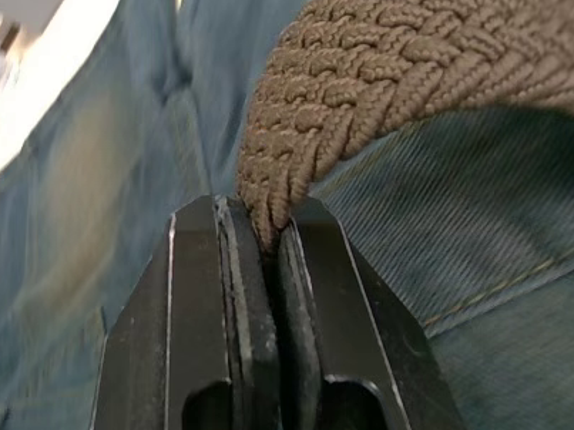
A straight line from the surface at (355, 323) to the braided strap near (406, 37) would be 37 millimetres long.
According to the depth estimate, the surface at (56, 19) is 560 millimetres from the camera.
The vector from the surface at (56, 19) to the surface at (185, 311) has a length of 591 millimetres.
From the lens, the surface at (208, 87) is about 264 millimetres away.
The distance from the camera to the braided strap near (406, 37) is 73 millimetres.
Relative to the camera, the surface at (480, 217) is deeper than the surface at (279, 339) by 67 millimetres.
